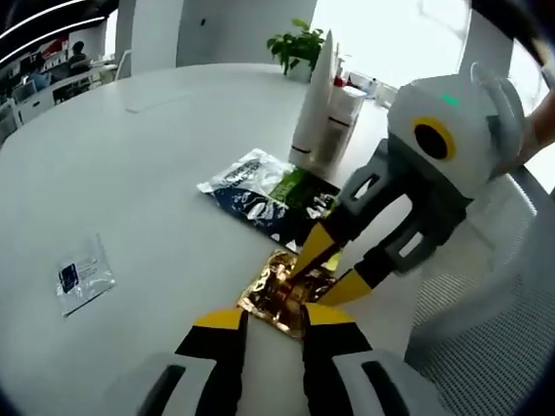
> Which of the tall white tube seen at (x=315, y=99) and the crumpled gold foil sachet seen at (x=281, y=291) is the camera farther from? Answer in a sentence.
The tall white tube, it's more distant.
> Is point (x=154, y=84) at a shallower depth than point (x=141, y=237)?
Nope
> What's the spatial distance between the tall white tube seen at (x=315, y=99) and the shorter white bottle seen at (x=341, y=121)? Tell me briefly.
Roughly 4.1 cm in a straight line.
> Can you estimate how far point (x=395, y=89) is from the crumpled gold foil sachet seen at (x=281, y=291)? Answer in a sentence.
It's about 252.8 cm.
